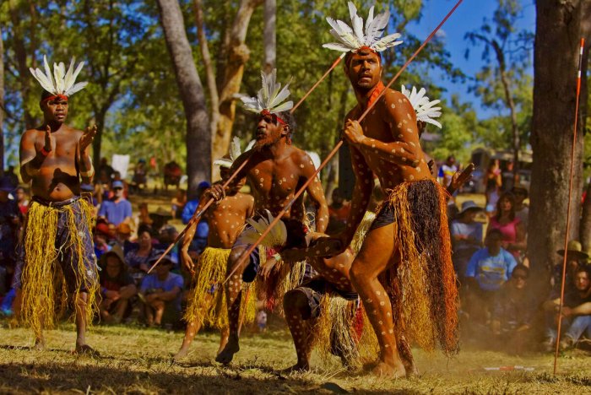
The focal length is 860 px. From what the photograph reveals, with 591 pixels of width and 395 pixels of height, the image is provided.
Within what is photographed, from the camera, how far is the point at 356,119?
17.5 feet

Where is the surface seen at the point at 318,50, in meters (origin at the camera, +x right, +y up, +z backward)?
(0.62, 3.96, -23.11)

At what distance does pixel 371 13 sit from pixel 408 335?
205cm

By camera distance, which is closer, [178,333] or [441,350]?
[441,350]

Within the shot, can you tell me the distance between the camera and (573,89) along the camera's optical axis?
9062 mm

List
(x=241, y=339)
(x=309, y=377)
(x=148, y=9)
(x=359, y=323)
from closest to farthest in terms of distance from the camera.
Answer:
(x=309, y=377) → (x=359, y=323) → (x=241, y=339) → (x=148, y=9)

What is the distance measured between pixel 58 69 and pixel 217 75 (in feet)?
53.4

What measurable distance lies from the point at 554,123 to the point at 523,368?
10.9 ft

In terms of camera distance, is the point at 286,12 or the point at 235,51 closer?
the point at 235,51

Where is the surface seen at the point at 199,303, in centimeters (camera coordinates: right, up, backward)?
(-80, -88, -717)

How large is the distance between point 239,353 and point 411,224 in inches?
120

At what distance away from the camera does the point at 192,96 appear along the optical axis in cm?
1213

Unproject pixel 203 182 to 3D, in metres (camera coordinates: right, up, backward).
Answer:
(-1.21, 0.19, -11.28)

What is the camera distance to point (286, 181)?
20.2 feet

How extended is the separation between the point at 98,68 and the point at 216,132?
9.90 meters

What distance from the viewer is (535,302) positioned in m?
9.16

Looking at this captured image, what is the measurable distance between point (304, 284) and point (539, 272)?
4.42m

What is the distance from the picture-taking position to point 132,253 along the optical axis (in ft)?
34.7

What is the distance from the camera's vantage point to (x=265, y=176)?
6211mm

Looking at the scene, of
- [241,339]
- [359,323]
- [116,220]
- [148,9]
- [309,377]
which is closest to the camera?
[309,377]

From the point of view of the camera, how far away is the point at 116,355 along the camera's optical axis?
6.46 m

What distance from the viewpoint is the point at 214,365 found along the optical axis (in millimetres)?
5812

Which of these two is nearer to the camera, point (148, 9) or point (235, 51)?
point (235, 51)
